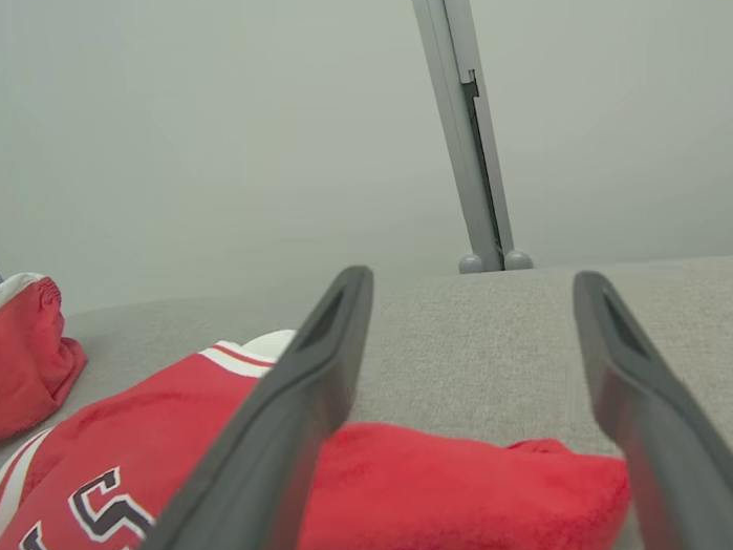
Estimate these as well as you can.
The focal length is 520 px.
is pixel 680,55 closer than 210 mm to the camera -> No
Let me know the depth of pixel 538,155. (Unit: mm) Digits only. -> 639
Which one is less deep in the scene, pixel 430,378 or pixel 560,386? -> pixel 560,386
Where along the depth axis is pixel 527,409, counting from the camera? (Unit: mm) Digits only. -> 272
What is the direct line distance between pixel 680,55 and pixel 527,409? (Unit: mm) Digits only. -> 483
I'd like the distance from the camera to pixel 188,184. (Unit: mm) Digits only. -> 887
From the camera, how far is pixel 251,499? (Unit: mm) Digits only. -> 66
